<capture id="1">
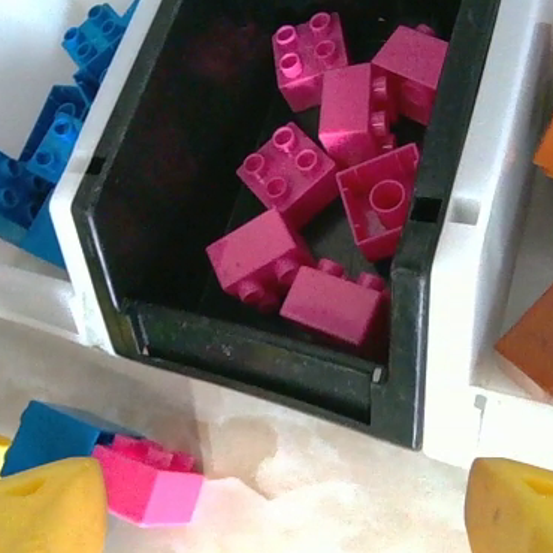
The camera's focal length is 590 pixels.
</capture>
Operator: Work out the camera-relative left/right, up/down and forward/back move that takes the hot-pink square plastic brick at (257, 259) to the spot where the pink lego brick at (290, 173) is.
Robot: right by 1.2 cm, then up by 3.4 cm, then forward by 2.2 cm
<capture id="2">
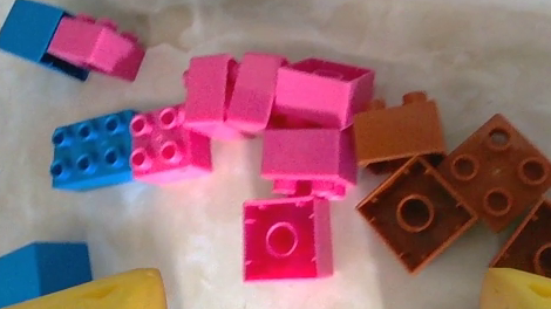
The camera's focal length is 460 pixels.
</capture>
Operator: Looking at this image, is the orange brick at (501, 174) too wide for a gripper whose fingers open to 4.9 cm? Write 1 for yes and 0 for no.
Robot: 0
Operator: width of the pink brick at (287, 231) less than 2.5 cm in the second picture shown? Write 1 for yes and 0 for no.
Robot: 0
